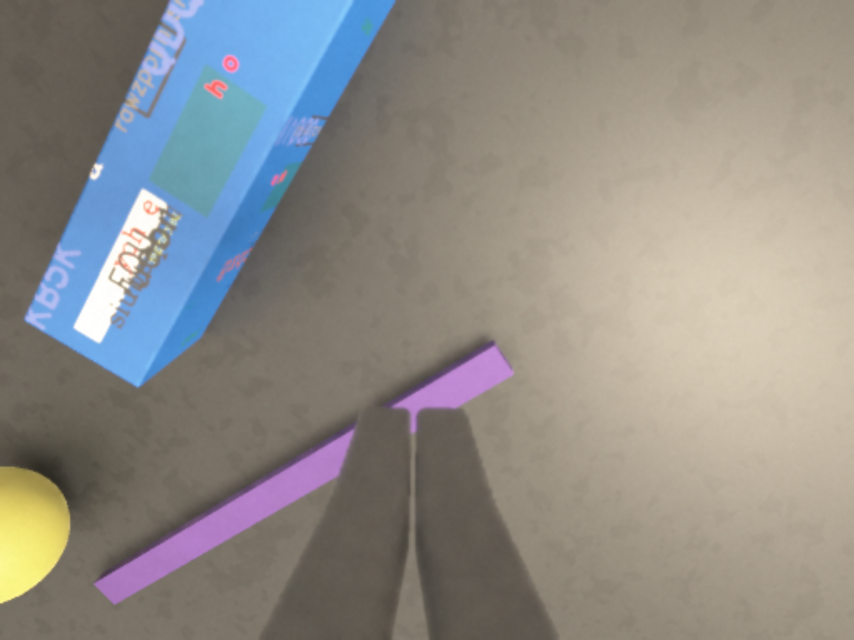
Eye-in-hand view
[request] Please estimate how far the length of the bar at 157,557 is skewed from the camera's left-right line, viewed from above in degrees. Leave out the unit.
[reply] 34
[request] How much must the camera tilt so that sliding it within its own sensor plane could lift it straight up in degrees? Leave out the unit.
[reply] 72
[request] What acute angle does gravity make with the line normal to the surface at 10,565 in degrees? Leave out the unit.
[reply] 50
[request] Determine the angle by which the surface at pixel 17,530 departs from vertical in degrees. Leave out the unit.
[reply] 25
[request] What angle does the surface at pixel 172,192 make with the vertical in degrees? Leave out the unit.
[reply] 90
